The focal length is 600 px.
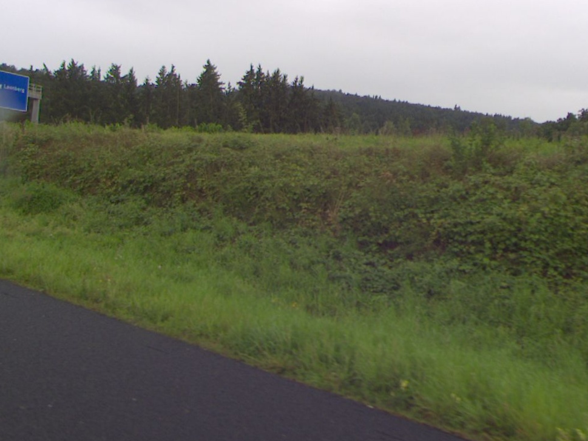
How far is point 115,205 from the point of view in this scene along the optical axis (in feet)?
43.3

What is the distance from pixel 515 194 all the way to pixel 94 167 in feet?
33.2

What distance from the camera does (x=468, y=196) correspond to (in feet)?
32.1

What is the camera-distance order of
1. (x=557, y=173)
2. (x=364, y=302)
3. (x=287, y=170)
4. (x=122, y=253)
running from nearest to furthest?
(x=364, y=302), (x=557, y=173), (x=122, y=253), (x=287, y=170)

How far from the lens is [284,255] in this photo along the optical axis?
32.4ft

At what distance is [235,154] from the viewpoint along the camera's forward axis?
43.8 ft

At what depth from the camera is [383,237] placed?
9.76m

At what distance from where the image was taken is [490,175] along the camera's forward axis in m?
10.1

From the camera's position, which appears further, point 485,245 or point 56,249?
point 56,249

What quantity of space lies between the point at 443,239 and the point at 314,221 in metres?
2.45

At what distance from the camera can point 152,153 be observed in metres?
14.5

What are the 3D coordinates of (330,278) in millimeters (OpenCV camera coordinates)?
(573, 850, 9239)

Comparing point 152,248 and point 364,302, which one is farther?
point 152,248

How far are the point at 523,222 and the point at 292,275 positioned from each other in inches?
142

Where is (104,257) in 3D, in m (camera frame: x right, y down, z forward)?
(-2.95, 0.55, 9.76)

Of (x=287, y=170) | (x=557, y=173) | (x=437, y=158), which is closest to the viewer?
(x=557, y=173)

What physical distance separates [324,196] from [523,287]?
4.36 m

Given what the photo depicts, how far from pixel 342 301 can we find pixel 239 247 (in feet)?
8.56

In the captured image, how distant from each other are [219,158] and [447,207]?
5445mm

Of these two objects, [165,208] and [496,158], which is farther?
[165,208]

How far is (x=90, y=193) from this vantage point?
46.8 feet

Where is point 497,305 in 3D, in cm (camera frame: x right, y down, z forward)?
(268, 108, 771)

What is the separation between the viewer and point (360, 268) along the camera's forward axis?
9.23 meters
